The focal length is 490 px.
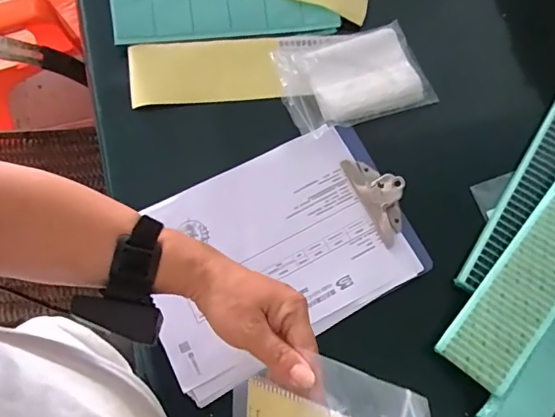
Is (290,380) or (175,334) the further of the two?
(175,334)

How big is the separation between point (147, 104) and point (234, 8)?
17.3 centimetres

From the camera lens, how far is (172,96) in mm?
634

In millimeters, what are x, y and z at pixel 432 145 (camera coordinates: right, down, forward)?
(320, -130, 1016)

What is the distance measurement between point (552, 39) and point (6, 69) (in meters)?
1.063

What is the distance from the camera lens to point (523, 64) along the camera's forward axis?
89.0 centimetres

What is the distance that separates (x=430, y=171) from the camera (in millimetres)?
1028

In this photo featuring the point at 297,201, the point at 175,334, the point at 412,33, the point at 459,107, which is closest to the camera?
the point at 175,334

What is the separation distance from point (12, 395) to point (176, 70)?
47.5 centimetres

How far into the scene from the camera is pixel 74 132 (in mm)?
1006

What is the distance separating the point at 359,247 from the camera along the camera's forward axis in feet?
1.936

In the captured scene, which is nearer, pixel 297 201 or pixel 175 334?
pixel 175 334

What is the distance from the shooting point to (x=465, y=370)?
1.757 feet

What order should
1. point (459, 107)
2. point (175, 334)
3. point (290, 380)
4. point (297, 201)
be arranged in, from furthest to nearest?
point (459, 107) → point (297, 201) → point (175, 334) → point (290, 380)

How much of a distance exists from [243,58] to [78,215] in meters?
0.346

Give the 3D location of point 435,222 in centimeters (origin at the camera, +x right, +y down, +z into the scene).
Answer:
(34.2, 3.0, 106.4)

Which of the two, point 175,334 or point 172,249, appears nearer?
point 172,249

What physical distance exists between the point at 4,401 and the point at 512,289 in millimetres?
503

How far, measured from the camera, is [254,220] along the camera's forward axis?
59.4cm

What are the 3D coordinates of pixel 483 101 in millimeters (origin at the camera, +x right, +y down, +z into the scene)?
(397, -205, 947)

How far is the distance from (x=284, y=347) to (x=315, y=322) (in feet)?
0.628

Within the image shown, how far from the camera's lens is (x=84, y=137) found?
100.2cm

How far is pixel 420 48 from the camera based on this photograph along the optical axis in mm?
863
